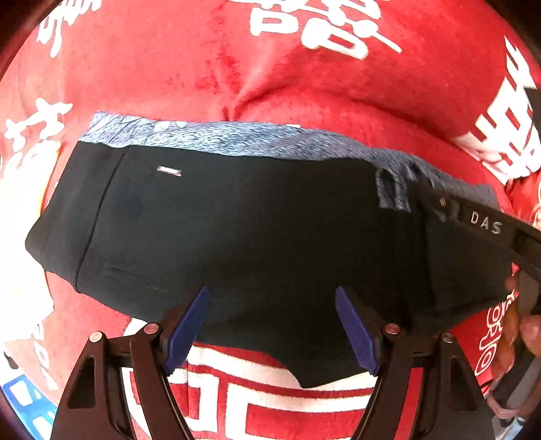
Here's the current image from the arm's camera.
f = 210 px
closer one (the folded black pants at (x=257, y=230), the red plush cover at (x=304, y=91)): folded black pants
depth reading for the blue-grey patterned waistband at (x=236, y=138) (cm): 19
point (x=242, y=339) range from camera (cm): 14
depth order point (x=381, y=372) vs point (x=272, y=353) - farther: point (x=272, y=353)
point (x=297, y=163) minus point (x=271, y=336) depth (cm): 5
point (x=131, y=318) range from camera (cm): 14
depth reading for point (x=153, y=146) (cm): 18
